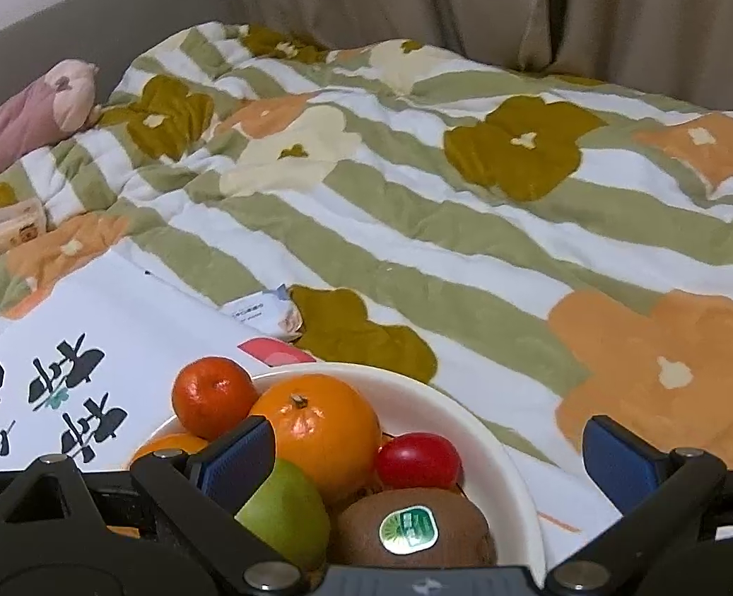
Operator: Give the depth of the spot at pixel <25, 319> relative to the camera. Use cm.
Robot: About 39.3 centimeters
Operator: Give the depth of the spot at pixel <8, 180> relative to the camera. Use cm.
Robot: About 89.4 centimeters
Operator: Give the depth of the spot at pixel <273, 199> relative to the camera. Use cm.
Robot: About 81.0 centimeters
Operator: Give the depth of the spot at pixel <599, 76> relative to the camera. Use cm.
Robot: About 99.6 centimeters
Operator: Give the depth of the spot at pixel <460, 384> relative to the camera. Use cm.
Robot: About 49.3 centimeters
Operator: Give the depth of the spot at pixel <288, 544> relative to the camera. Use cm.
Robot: About 16.0 centimeters
